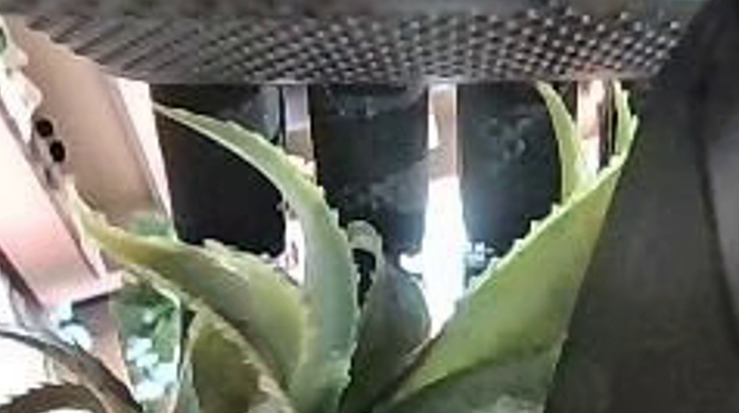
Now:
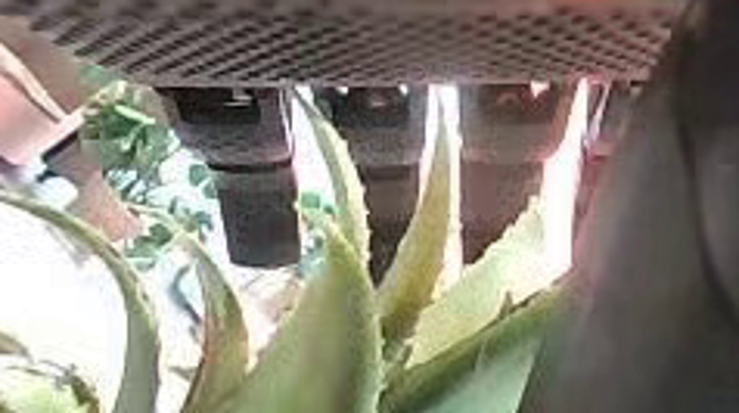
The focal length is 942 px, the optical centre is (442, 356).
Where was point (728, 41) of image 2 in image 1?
on the gripper
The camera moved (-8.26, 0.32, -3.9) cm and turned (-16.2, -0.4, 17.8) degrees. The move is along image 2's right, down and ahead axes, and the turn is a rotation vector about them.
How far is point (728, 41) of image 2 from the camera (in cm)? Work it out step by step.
Same point in image 1: it moves with the camera, so can't triangulate
Depth ~ 5.7 cm
